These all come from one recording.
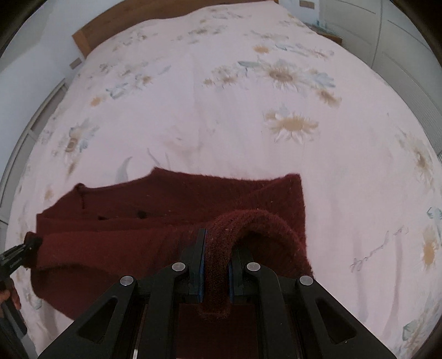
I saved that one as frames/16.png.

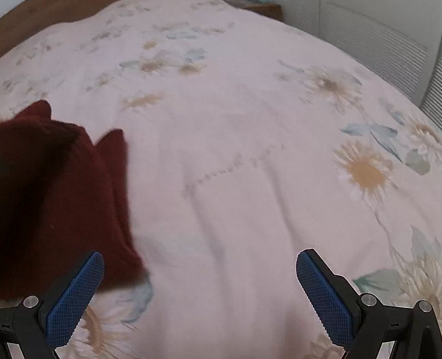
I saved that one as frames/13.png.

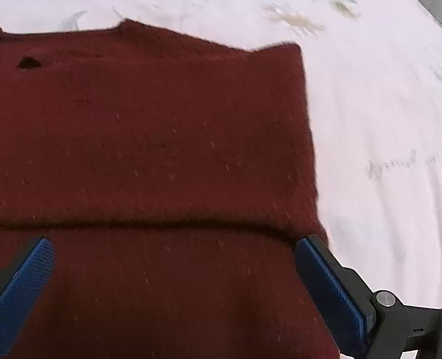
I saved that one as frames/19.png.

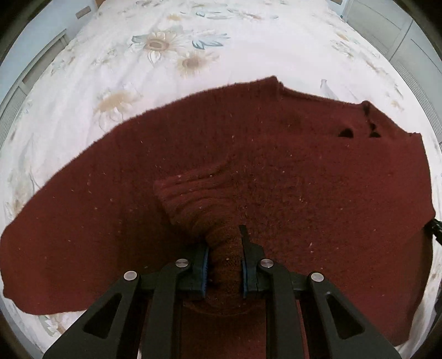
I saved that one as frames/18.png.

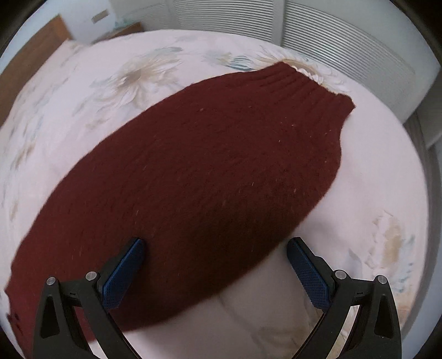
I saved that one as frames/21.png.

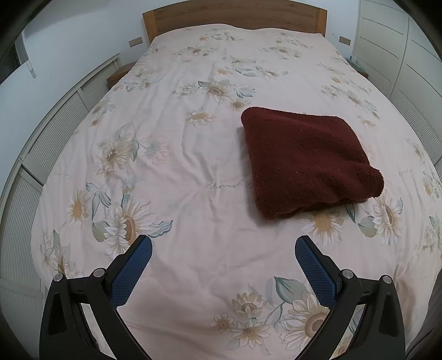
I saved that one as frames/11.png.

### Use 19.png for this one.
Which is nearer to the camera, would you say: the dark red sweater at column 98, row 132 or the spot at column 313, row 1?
dark red sweater at column 98, row 132

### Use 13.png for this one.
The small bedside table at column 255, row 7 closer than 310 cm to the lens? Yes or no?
yes

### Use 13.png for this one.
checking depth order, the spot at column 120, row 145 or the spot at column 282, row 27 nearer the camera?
spot at column 120, row 145

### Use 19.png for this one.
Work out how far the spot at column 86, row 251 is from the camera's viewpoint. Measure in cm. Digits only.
15.7

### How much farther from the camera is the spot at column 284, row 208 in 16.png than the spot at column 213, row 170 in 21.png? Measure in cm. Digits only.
2.8

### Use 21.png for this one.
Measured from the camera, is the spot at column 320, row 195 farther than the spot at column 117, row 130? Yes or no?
no

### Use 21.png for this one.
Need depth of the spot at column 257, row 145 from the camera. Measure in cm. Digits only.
12.8

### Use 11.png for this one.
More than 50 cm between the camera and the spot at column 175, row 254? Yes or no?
no

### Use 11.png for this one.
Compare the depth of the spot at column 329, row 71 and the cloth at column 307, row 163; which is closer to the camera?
cloth at column 307, row 163

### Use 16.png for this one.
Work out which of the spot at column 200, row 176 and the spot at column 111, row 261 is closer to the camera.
spot at column 111, row 261

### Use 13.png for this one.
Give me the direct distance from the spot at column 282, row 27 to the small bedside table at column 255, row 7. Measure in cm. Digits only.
101.0

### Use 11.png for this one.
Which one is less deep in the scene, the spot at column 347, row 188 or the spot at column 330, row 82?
spot at column 347, row 188

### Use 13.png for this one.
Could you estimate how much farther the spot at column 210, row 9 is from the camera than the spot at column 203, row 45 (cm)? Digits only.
31.1

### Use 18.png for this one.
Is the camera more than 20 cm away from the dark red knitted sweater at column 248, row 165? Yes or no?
no

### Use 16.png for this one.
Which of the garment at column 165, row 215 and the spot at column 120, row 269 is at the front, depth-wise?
spot at column 120, row 269

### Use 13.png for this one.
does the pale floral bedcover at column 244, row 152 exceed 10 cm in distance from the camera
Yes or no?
yes

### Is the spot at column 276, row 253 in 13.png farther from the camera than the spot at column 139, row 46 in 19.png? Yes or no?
no

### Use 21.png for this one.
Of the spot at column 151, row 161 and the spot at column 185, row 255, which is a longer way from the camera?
spot at column 151, row 161

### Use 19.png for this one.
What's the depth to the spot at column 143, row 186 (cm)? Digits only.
18.0

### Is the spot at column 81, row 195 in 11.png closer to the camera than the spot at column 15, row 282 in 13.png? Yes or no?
no

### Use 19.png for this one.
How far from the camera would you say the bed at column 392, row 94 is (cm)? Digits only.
29.5

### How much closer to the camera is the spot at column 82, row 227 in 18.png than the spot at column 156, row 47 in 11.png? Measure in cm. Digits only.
79.4

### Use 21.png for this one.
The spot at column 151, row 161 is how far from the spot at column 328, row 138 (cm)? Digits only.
15.5

